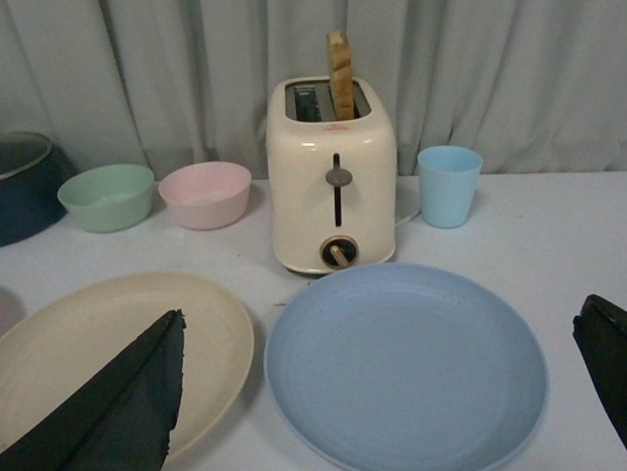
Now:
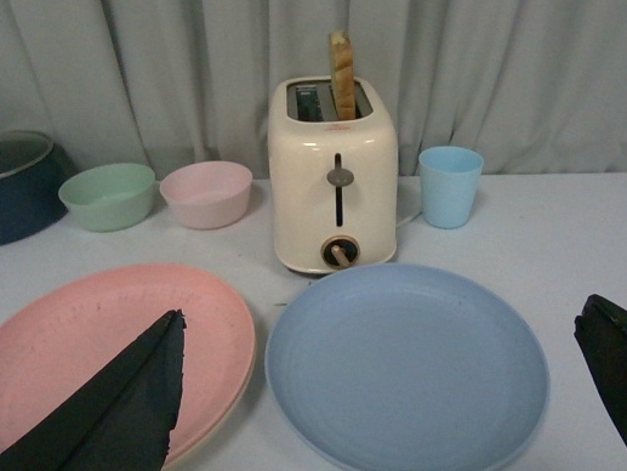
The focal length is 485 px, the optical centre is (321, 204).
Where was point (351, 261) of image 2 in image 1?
[350, 261]
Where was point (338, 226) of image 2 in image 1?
[337, 226]
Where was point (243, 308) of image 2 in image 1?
[242, 309]
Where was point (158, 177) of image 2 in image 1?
[157, 178]
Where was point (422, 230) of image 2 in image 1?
[421, 229]
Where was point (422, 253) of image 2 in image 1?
[421, 252]
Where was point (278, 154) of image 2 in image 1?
[276, 155]
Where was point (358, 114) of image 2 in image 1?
[356, 114]
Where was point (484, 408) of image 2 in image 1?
[483, 407]
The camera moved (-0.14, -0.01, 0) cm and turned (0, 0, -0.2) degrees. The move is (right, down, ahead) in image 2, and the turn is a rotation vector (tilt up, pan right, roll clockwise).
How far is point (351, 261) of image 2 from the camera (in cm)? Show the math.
In image 1: (350, 261)
Lens distortion: small
Corrected for the turn = (350, 261) rotated by (0, 0, 0.2) degrees = (350, 261)
Shift in x = 350 - 351 = -1 px, too small to triangulate
Depth ≈ 49.9 cm
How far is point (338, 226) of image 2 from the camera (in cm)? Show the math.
In image 1: (337, 226)
Lens distortion: small
Corrected for the turn = (337, 226) rotated by (0, 0, 0.2) degrees = (337, 226)
Shift in x = 337 - 338 = -1 px, too small to triangulate
Depth ≈ 48.2 cm
